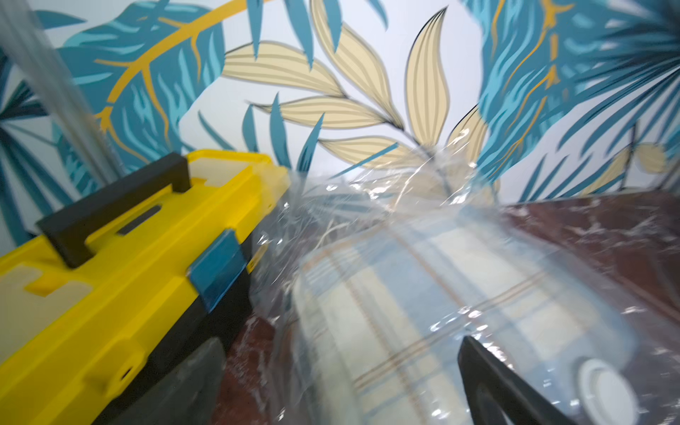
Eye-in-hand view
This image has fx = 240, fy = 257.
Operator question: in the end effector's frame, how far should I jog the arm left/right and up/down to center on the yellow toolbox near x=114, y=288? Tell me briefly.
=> Move 6.7 inches to the left and 1.6 inches down.
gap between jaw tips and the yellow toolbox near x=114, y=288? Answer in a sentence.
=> The straight-line distance between the gripper tips and the yellow toolbox is 7.5 inches.
